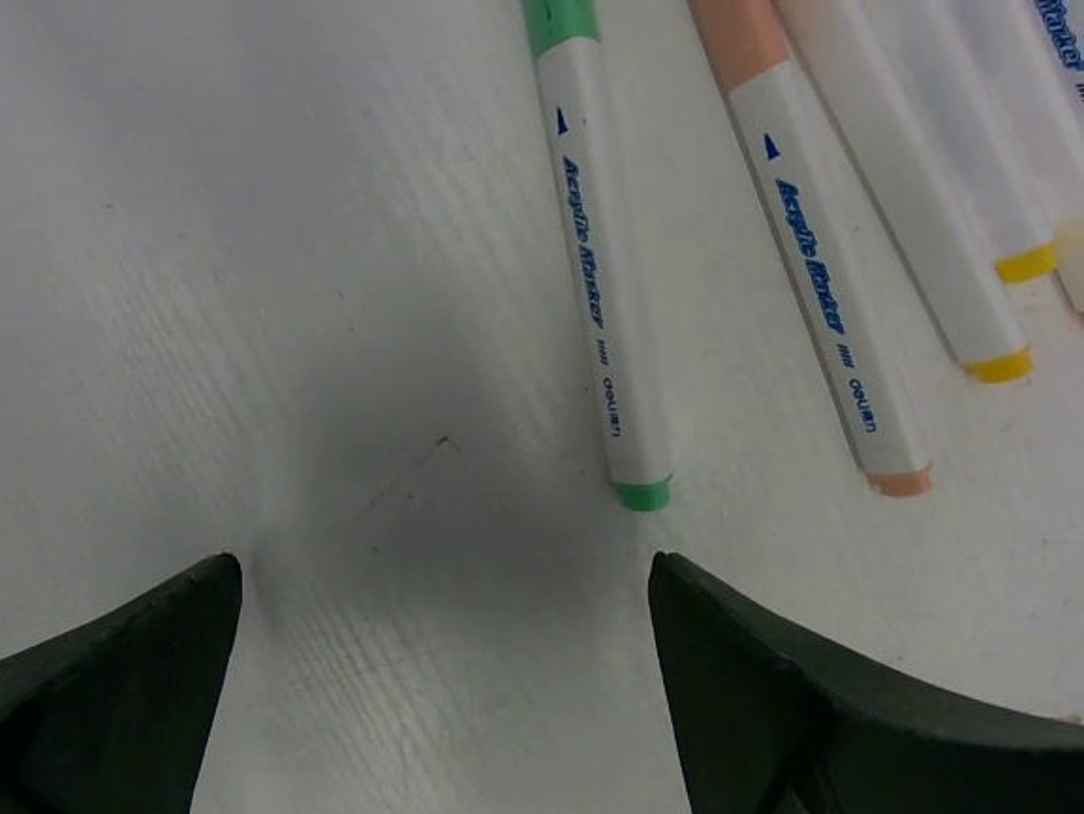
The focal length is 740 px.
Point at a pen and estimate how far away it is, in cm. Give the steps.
Location: (643, 470)
Edge pixels: (571, 258), (634, 247)
Apparent span = sqrt((634 - 571)^2 + (258 - 247)^2) = 64 px
Actual span ≈ 1.3 cm
Distance = focal length * actual span / apparent span = 740 * 1.3 / 64 = 15.0 cm
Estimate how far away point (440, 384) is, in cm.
15.6
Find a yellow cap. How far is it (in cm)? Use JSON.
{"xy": [1006, 367], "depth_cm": 15.3}
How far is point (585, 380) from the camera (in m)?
0.157
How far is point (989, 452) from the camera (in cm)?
16.4
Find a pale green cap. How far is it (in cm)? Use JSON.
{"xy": [547, 32], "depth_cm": 13.7}
